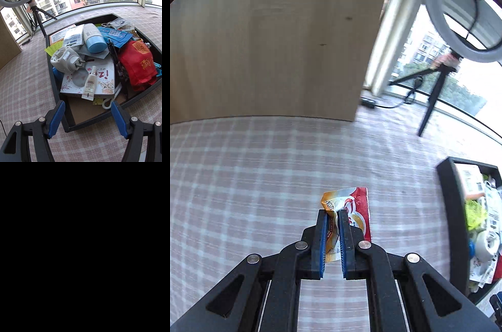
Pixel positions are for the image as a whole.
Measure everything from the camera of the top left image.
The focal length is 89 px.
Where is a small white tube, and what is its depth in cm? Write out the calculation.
Position in the image: (89, 85)
Edge pixels: (87, 99), (95, 66)
Size in the image = √((95 - 87)² + (99 - 66)²) = 34 px
Physical size ≈ 6.7 cm
Depth = focal length · physical size / size in the image = 89 · 6.7 / 34 = 17.5 cm
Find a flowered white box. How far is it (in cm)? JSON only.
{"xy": [102, 80], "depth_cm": 17.3}
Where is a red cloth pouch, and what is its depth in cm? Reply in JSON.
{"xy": [138, 63], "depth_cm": 15.2}
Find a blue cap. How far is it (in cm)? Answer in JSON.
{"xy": [93, 37], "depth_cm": 17.8}
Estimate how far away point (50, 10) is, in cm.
38.8
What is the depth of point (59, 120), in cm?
8.7
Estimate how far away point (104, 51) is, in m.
0.18
